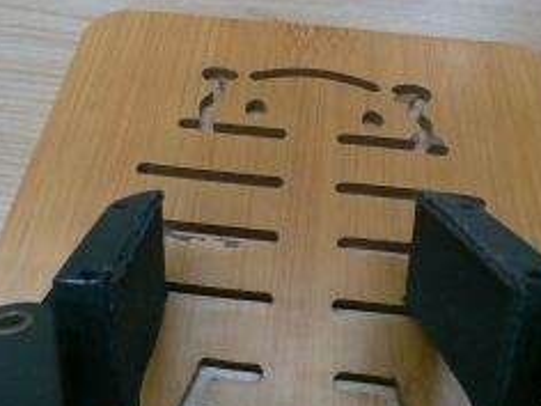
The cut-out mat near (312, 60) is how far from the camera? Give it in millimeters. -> 149
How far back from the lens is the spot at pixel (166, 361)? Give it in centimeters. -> 10.3
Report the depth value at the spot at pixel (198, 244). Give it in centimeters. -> 11.7
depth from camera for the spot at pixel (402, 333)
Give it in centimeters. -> 10.9
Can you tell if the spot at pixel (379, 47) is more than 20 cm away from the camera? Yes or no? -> no
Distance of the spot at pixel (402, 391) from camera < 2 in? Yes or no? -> no
